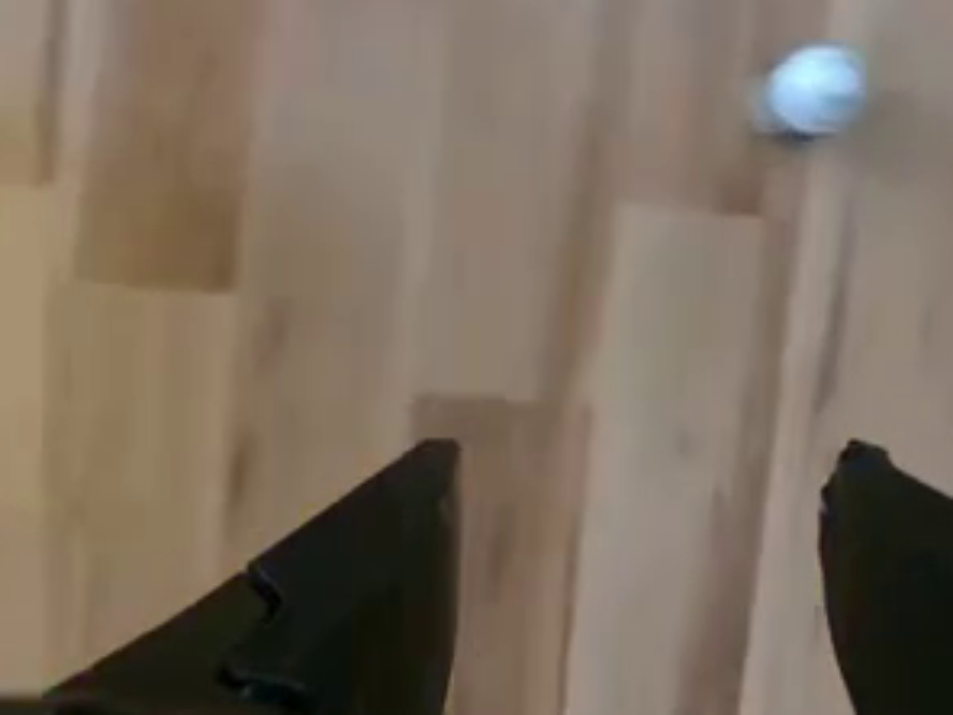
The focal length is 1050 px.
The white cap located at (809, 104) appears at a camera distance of 21.1 centimeters.
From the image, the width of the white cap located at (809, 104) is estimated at 2.2 centimeters.
